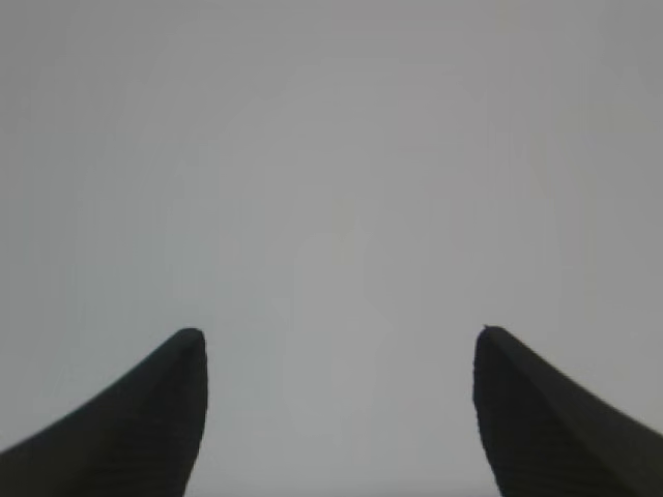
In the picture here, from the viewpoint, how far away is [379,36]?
0.42 m

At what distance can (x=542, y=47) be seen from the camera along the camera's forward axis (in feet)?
1.46

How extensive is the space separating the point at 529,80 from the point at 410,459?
0.39 m

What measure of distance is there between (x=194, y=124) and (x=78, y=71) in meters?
0.09

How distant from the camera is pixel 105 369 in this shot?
447mm

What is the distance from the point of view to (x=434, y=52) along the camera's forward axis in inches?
17.03

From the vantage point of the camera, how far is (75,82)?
390mm

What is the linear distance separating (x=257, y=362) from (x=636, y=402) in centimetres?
40.5

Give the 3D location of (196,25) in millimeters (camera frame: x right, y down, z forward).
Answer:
(-105, -161, 400)

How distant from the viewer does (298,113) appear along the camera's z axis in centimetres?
42.0

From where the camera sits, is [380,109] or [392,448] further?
[392,448]

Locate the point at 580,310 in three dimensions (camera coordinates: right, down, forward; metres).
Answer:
(0.245, 0.078, 0.505)

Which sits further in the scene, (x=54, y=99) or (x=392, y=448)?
(x=392, y=448)

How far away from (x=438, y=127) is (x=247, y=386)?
293 mm

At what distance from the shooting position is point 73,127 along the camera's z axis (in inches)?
15.57

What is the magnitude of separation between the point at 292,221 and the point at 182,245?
0.09 meters

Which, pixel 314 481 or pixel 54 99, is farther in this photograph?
pixel 314 481

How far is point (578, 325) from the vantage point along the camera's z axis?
1.674 feet

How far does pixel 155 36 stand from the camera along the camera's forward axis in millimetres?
395

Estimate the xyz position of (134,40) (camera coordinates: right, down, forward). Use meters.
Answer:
(-0.151, -0.145, 0.392)

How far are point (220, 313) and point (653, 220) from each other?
1.363ft
